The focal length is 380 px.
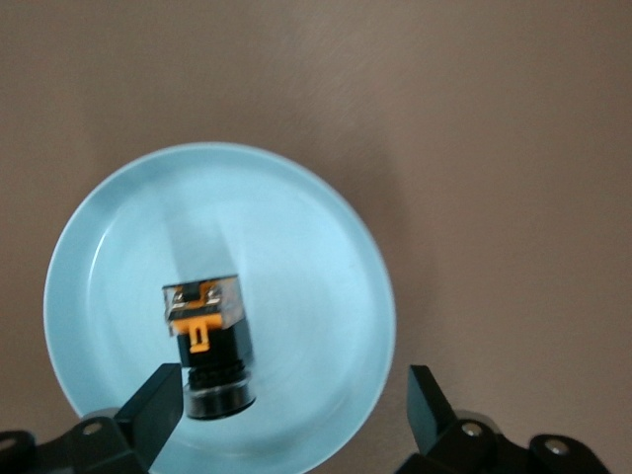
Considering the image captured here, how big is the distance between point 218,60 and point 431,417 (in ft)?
0.634

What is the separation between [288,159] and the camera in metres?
0.206

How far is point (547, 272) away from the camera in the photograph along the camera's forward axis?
20.6cm

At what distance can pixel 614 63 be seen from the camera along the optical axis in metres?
0.192

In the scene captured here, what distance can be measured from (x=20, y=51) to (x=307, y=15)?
157 millimetres

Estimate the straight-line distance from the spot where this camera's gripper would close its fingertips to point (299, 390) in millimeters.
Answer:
56

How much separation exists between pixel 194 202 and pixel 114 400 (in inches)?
4.88

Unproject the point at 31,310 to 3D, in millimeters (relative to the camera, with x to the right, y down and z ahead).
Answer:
(-170, 41, 223)

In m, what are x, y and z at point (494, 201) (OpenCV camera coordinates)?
(0.093, -0.021, 0.203)

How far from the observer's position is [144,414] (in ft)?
0.389

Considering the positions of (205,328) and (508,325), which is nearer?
(205,328)

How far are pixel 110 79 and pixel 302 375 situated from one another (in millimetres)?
194

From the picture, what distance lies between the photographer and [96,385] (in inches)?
8.48

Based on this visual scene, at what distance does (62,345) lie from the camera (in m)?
0.206

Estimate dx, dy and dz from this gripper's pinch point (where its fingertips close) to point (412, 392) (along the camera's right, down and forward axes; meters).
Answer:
(0.045, -0.006, -0.022)

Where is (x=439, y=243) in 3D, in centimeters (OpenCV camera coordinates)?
(6.5, 0.1, 20.7)

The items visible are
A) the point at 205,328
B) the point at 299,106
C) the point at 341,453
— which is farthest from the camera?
the point at 341,453

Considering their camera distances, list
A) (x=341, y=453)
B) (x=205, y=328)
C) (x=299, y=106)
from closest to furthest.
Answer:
(x=205, y=328) < (x=299, y=106) < (x=341, y=453)

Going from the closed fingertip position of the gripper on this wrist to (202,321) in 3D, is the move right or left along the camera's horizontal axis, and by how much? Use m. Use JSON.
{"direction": "left", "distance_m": 0.044}

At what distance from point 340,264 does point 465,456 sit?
12.1cm

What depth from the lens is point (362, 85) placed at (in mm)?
200

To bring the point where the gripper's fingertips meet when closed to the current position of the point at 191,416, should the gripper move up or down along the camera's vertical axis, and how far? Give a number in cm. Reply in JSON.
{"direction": "down", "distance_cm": 2.3}

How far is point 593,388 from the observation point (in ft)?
0.694

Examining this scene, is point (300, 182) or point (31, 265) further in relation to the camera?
point (31, 265)

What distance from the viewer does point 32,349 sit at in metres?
0.226

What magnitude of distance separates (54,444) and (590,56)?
273mm

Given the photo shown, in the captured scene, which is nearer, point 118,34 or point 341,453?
point 118,34
